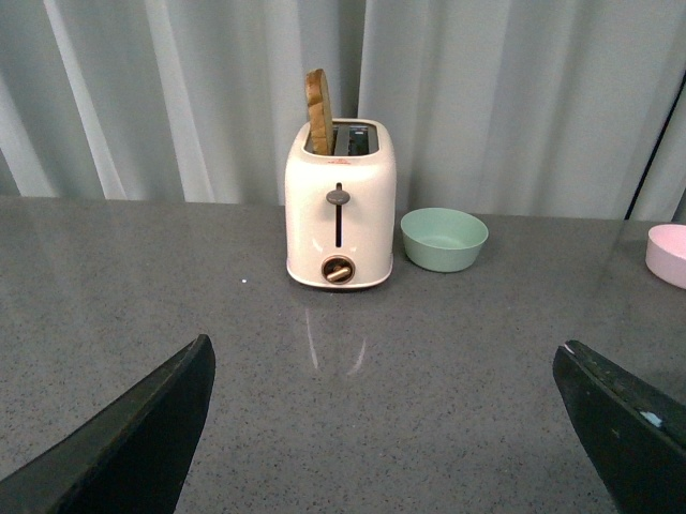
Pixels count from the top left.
(1) How big is the sideways gap from the hand to the toaster at (x=339, y=193), and which way?
Solution: Left by 0.5 inches.
(2) how far till the fingertips are even with the toaster at (x=339, y=193)
Options: 6.1 inches | 13.3 inches
Solution: 13.3 inches
